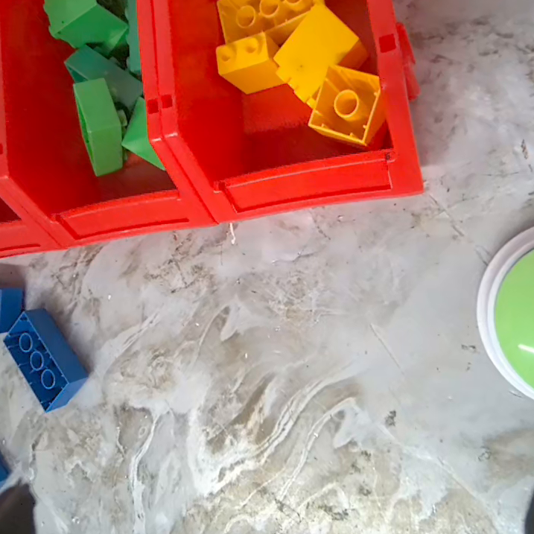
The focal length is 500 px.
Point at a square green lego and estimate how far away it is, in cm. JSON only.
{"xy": [100, 123], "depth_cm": 30.2}
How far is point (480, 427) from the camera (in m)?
0.267
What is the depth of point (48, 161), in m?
0.323
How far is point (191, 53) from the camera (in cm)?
26.7
